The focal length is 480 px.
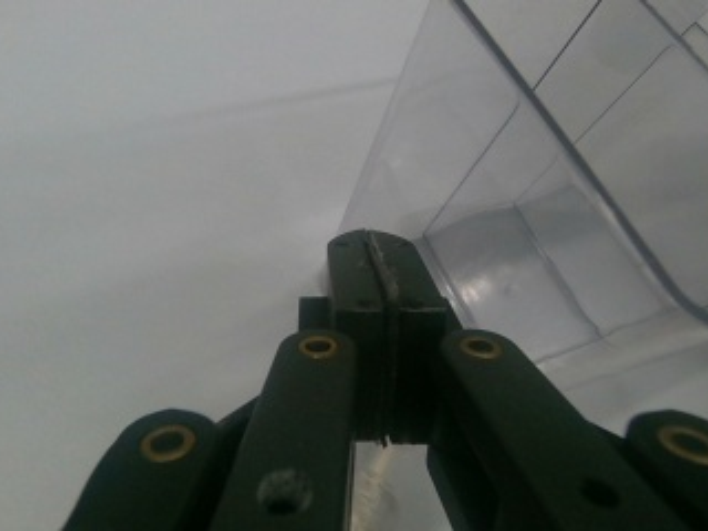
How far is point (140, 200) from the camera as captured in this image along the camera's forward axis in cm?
15.6

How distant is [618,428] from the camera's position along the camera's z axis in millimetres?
156

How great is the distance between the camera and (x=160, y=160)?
164 millimetres

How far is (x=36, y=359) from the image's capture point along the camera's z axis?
0.126 m

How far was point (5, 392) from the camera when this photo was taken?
0.121 meters

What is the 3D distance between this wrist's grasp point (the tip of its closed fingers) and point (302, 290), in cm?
4.7

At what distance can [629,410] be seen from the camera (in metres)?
0.162

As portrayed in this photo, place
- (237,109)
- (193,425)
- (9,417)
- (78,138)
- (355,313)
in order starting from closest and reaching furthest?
(193,425), (355,313), (9,417), (78,138), (237,109)

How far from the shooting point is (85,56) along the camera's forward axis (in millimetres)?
178

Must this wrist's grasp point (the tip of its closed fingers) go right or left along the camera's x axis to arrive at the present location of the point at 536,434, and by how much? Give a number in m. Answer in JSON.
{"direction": "right", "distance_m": 0.020}

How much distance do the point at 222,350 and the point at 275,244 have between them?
0.131ft

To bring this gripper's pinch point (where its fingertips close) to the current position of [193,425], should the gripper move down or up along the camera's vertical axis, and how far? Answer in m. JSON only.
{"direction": "down", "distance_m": 0.018}

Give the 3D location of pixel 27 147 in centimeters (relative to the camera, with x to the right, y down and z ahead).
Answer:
(-11.1, -4.0, 15.5)

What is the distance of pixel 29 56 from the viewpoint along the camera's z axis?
0.565ft

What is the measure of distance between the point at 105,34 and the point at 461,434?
0.201 metres

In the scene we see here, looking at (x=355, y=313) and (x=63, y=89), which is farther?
(x=63, y=89)

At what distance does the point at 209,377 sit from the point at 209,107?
10.4cm

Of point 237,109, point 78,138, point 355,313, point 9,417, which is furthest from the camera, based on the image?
point 237,109

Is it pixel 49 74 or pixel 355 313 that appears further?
pixel 49 74

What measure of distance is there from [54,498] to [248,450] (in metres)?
0.093

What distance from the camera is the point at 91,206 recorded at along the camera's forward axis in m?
0.151

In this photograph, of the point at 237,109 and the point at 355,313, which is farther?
the point at 237,109

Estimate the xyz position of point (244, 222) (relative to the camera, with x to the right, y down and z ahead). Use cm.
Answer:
(-3.7, -1.5, 16.1)

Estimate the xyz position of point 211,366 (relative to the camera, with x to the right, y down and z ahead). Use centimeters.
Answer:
(-4.2, 2.9, 13.7)

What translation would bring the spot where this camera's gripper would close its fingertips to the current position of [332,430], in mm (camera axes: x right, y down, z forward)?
(-4, 18, -54)

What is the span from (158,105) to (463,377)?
158 mm

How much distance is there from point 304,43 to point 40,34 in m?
0.105
